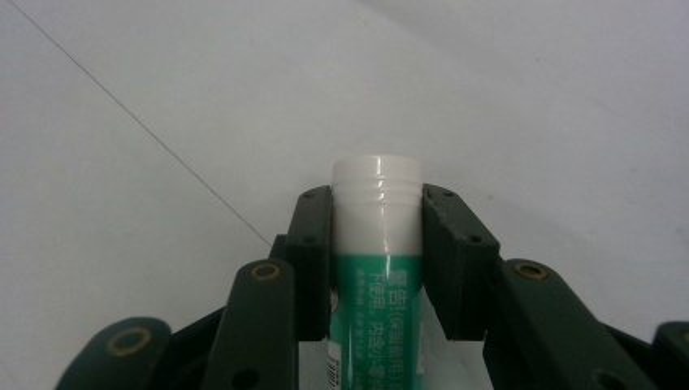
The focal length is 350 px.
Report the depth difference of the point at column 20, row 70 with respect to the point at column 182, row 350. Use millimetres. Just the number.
88

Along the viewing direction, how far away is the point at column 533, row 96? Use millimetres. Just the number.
123

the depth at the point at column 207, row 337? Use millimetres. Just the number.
66

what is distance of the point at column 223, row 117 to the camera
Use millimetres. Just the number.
134

